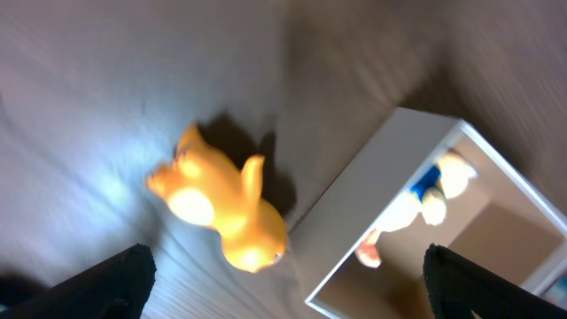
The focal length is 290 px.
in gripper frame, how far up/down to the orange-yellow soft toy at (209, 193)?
down by 53 mm

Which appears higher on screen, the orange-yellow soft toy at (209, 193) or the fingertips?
the orange-yellow soft toy at (209, 193)

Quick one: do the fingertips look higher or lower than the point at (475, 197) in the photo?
lower

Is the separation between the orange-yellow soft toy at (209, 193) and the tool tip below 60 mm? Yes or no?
no

